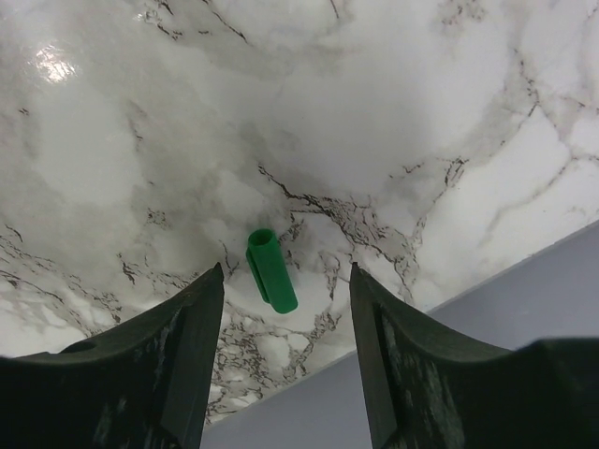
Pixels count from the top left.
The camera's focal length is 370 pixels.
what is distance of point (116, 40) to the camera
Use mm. Roughly 96 millimetres.
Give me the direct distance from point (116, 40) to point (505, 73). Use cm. Roughly 12.5 centimetres.
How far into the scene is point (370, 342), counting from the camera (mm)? Roughly 111 millimetres.
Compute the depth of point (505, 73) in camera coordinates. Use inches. Roughly 5.0 inches.
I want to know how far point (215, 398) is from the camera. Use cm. Roughly 21.9 centimetres.
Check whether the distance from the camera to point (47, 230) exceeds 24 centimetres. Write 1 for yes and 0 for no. 0
